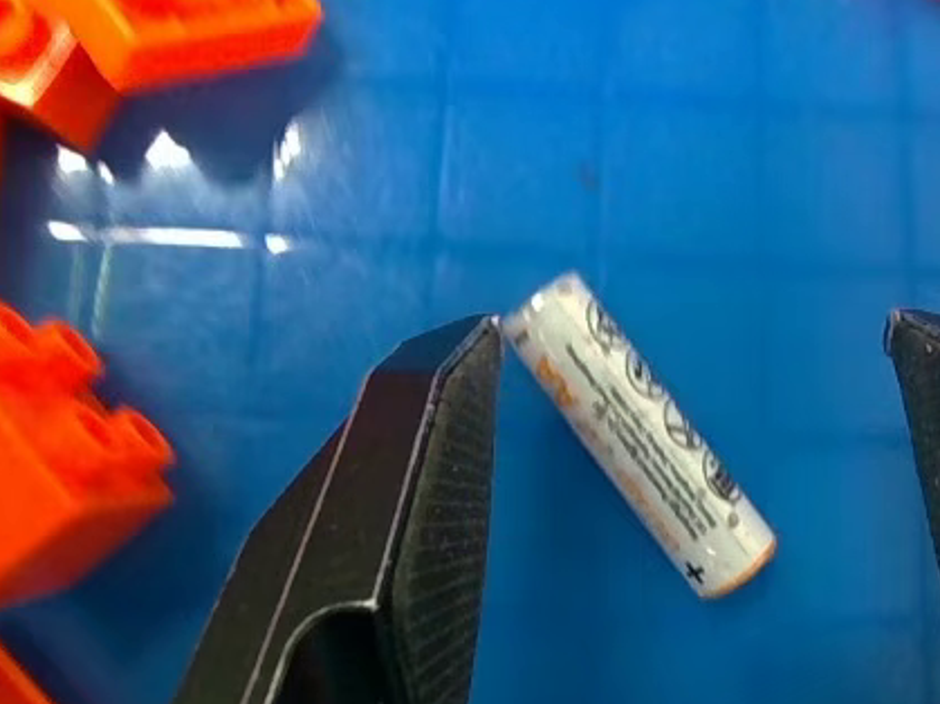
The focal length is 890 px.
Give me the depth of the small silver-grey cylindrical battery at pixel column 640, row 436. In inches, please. I'd say 4.6 inches.
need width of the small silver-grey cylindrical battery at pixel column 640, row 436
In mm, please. Looks like 13 millimetres.
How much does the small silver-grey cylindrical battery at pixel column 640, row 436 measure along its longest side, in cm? Somewhere around 4.8 centimetres.
